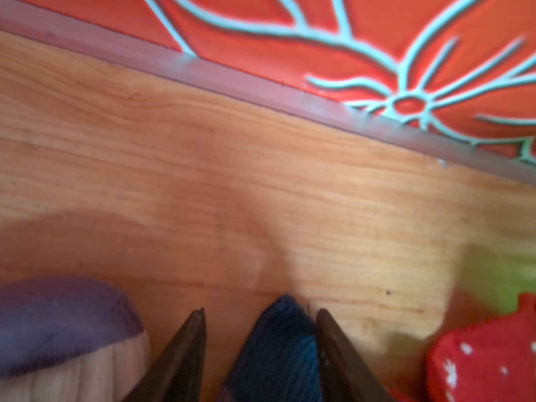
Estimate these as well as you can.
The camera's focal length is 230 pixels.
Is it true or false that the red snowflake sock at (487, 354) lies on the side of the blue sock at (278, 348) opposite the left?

true

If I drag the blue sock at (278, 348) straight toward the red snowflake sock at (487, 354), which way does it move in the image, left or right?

right

